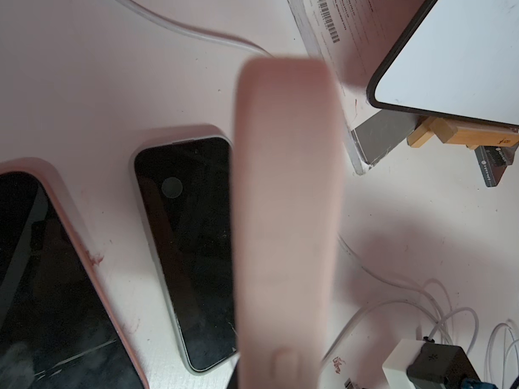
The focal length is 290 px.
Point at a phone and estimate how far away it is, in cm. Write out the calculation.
Position in the image: (182, 171)
Endpoints: (179, 142), (220, 362)
Size in the image = √((220 - 179)² + (362 - 142)²) = 224 px
Real size ≈ 14.7 cm
Distance = focal length × real size / size in the image = 290 × 14.7 / 224 = 19.0 cm
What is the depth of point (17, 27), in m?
0.159
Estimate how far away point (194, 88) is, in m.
0.213
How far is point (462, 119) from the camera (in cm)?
33.0
